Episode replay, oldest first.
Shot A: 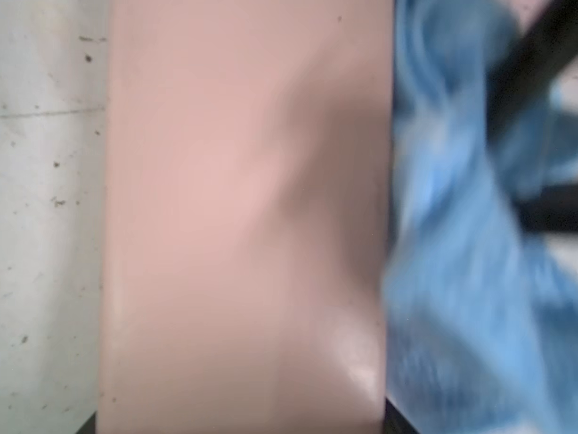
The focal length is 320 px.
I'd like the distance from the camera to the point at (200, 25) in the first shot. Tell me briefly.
Depth: 7.6 centimeters.
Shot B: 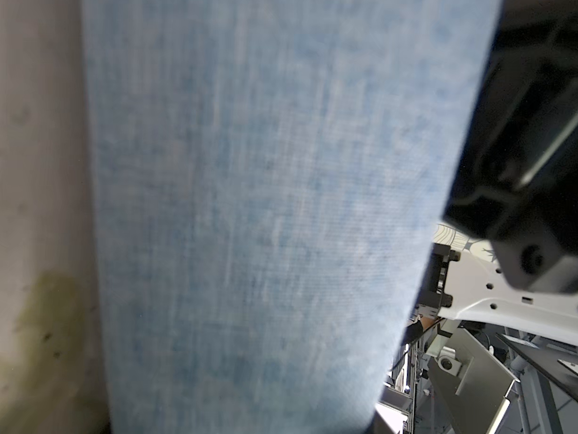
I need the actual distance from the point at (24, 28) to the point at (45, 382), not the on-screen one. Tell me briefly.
They're about 5.8 centimeters apart.
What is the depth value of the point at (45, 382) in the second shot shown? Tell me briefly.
Around 5.4 centimeters.
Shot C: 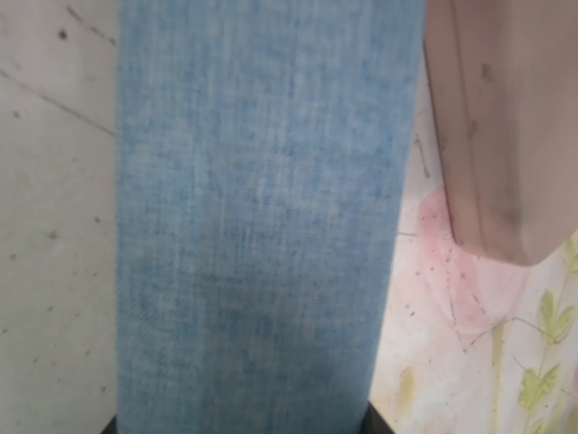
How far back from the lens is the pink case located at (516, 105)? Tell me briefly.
The camera is 11.6 centimeters from the pink case located at (516, 105).
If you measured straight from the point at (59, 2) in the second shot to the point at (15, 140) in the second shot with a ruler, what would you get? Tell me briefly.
It's about 2.1 centimeters.
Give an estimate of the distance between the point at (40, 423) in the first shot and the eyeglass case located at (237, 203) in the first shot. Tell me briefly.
It's about 8.4 centimeters.
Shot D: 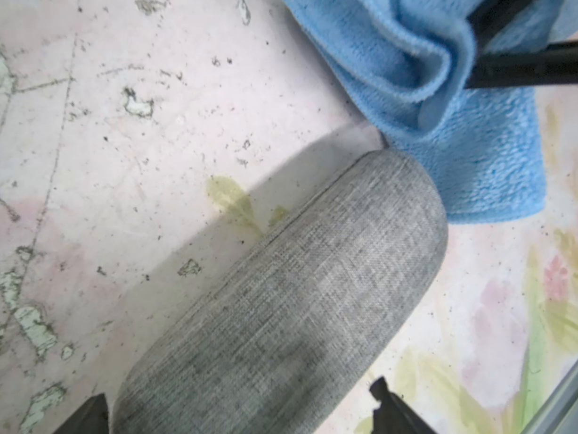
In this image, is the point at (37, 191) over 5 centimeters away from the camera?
Yes
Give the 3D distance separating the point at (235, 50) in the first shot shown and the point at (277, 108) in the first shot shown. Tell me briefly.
Best guess: 1.7 centimeters.
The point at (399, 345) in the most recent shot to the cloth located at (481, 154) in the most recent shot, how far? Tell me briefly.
I'd say 9.7 centimeters.
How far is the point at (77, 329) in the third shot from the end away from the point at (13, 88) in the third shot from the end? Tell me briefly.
Around 4.4 centimeters.
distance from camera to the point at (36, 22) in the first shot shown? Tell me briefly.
Somewhere near 8.3 centimeters.
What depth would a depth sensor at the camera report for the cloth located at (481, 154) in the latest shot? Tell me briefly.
Estimated at 14.7 centimeters.
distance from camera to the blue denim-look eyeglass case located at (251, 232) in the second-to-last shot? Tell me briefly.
Maybe 5.6 centimeters.
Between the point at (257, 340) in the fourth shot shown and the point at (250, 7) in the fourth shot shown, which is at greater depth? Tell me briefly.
I think the point at (250, 7) in the fourth shot shown.
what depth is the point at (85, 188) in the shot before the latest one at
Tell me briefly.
7.1 centimeters from the camera.
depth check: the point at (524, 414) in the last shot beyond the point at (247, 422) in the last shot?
Yes
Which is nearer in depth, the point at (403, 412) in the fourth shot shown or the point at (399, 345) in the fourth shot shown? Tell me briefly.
Should be the point at (403, 412) in the fourth shot shown.
